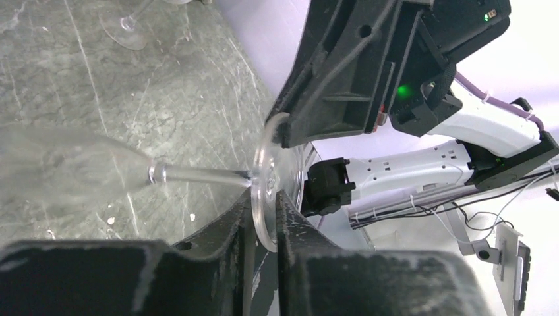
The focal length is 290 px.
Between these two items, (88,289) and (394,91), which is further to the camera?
(394,91)

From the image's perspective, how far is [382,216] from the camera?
803 mm

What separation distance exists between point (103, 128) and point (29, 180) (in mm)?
93

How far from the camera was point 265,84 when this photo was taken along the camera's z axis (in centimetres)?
77.3

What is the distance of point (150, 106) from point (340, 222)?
22.80 inches

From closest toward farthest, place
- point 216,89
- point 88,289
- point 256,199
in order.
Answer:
point 88,289 → point 256,199 → point 216,89

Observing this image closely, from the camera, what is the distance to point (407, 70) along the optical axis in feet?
0.897

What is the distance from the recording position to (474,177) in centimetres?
45.4

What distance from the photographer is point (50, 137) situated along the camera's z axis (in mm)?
275

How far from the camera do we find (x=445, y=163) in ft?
1.492

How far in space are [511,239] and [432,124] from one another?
19.90 inches

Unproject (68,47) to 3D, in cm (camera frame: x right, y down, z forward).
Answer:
(-24.3, -12.9, 32.4)

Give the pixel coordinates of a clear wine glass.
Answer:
[198, 174]

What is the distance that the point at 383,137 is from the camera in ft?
2.437

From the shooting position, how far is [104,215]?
290mm

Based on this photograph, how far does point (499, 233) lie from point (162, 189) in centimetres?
76.6

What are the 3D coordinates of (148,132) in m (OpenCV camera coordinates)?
(-0.171, -0.036, 0.373)

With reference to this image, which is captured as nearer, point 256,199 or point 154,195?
point 256,199
